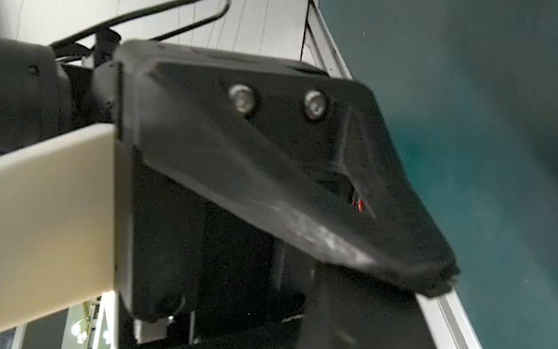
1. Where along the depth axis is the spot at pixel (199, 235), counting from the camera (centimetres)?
The depth is 13.6 centimetres.
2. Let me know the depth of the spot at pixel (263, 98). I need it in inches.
About 4.8 inches.
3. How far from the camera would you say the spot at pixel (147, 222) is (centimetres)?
Somewhere near 12.9 centimetres.
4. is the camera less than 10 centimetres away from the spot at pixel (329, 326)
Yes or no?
Yes
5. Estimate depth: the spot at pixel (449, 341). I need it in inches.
Somewhere near 9.6 inches.
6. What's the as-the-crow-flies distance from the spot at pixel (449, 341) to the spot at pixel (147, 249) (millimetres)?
roughly 183 millimetres
